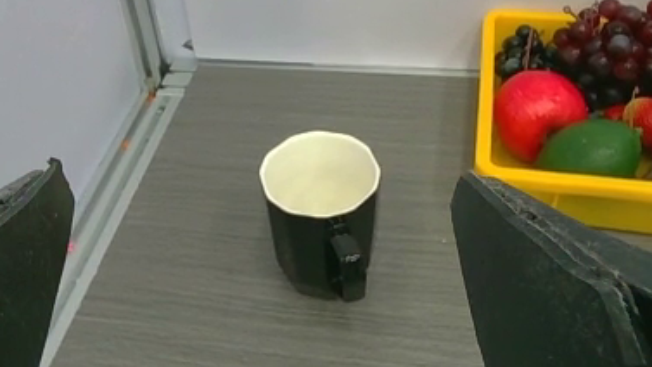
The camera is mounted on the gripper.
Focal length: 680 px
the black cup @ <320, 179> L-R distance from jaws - 3 cm to the right.
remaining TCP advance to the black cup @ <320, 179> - 20 cm.
